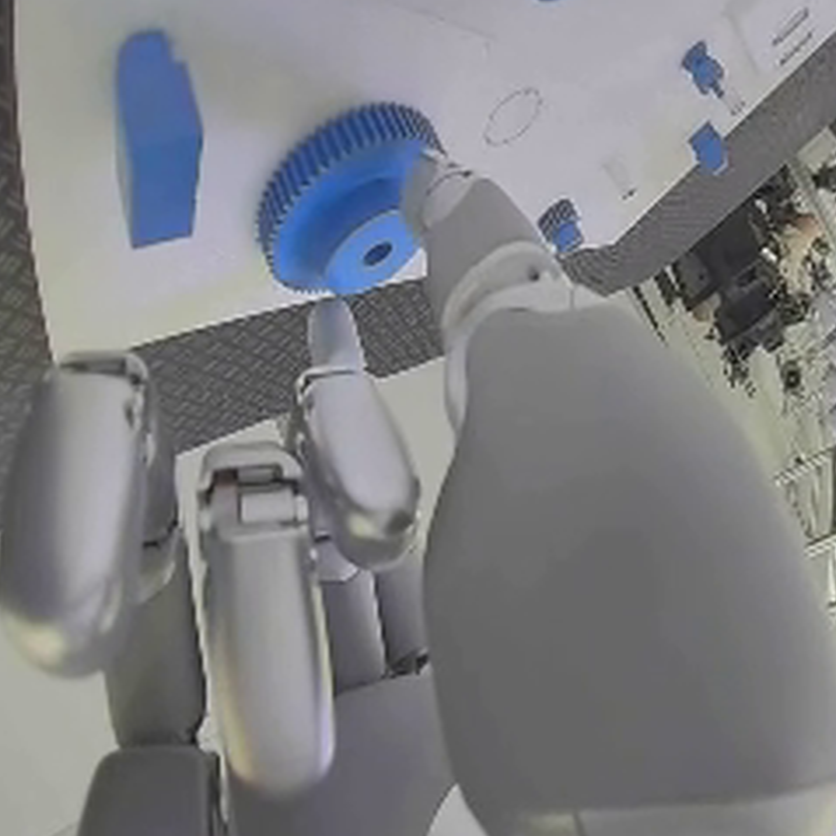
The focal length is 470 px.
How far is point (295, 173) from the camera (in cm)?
11.1
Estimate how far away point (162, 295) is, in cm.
12.9
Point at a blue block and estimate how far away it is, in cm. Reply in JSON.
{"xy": [159, 127], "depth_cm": 5.9}
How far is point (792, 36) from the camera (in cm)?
19.9
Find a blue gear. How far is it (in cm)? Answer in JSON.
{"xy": [327, 218], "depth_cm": 12.1}
